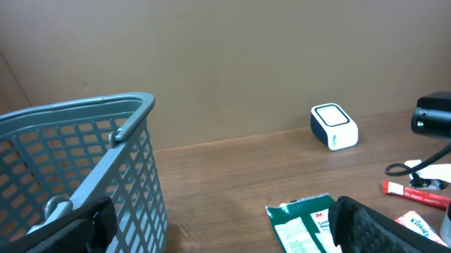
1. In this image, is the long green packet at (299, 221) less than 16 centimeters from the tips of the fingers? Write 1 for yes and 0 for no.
0
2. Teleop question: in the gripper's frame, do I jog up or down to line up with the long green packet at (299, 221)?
down
